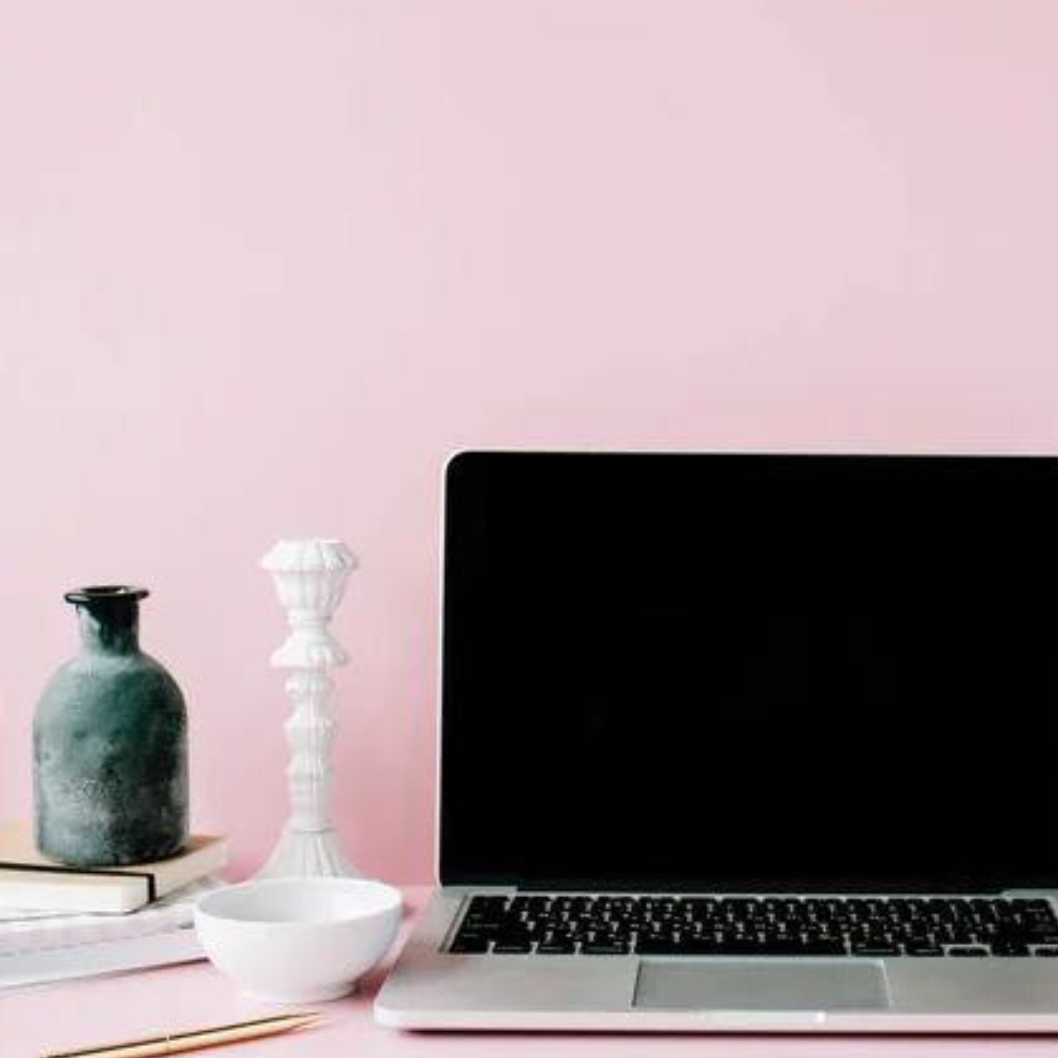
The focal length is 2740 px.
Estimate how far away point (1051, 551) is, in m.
1.345
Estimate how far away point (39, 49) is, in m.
1.416
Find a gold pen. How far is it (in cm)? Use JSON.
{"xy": [167, 1044], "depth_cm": 114.5}
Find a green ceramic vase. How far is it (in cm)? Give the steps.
Pixel: (109, 743)
Endpoints: (109, 587), (109, 862)
Size in the image = 862 - 587 = 275 px
True size ≈ 12.8 cm
Depth = focal length × true size / size in the image = 2740 × 12.8 / 275 = 127.5 cm
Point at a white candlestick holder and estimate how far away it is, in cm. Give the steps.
Pixel: (309, 693)
Endpoints: (309, 874), (311, 539)
Size in the image = √((311 - 309)² + (874 - 539)²) = 335 px
True size ≈ 16.4 cm
Depth = focal length × true size / size in the image = 2740 × 16.4 / 335 = 134.1 cm
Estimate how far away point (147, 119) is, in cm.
141.6
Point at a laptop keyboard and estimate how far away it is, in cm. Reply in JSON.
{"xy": [756, 925], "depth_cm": 126.1}
